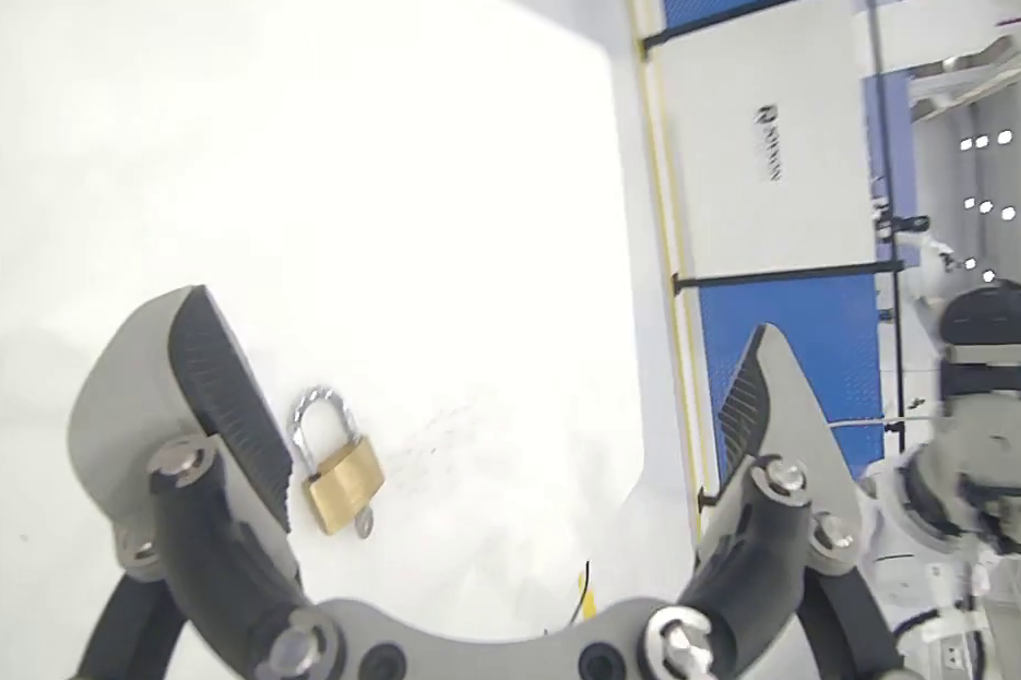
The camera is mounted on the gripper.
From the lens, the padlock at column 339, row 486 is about 28.9 cm away.
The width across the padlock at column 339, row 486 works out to 4.0 cm.
